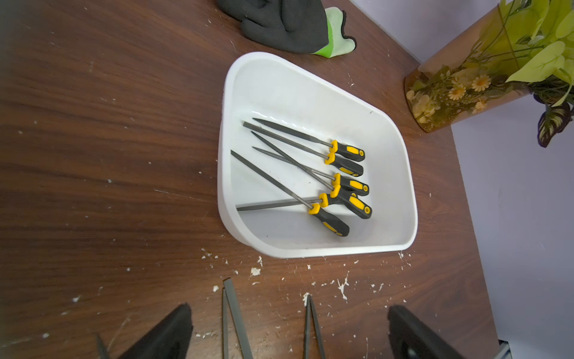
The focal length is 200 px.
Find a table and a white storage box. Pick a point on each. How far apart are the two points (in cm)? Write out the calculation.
Table: pixel (93, 156), depth: about 15.0 cm
White storage box: pixel (224, 148), depth: about 13.5 cm
Offset in the image plane: about 10.3 cm
Depth offset = 15.0 - 13.5 = 1.5 cm
Distance = sqrt(offset in the image plane^2 + depth offset^2) = sqrt(10.3^2 + 1.5^2) = 10.4 cm
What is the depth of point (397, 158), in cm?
27.7
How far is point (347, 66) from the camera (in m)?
0.360
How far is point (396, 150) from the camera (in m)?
0.277
